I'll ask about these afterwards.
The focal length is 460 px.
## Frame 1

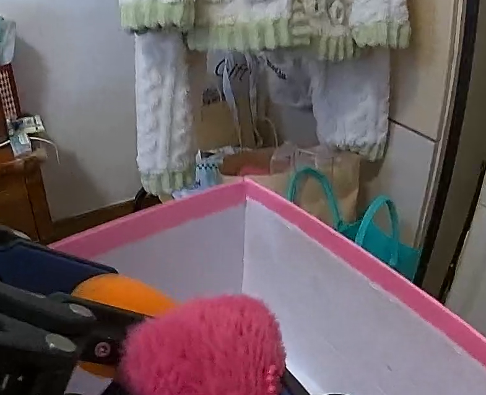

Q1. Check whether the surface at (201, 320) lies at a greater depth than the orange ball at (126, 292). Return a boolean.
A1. False

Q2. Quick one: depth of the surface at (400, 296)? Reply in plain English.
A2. Roughly 19.3 cm from the viewpoint.

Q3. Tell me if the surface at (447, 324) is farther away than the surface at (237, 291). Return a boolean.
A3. False

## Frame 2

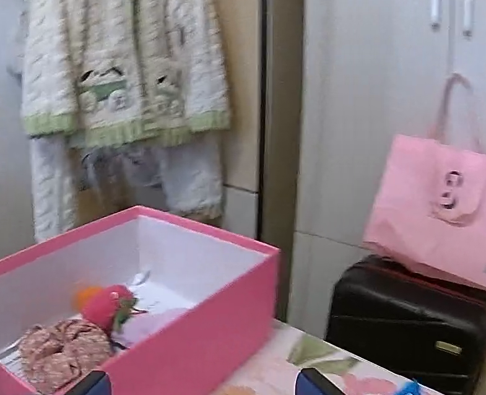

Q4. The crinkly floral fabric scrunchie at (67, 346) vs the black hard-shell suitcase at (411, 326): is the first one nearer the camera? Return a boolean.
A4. True

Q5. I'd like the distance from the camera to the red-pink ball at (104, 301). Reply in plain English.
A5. 44.7 cm, roughly.

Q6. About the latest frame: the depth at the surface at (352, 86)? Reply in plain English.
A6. The camera is 103.5 cm from the surface at (352, 86).

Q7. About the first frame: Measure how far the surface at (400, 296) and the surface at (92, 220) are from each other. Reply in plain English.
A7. Best guess: 142.9 cm.

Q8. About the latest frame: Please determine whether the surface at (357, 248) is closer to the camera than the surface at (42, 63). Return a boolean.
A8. False

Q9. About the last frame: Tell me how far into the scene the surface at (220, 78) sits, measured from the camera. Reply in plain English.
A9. 122.1 cm from the camera.

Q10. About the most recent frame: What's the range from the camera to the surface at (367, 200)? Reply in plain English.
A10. 108.0 cm, roughly.

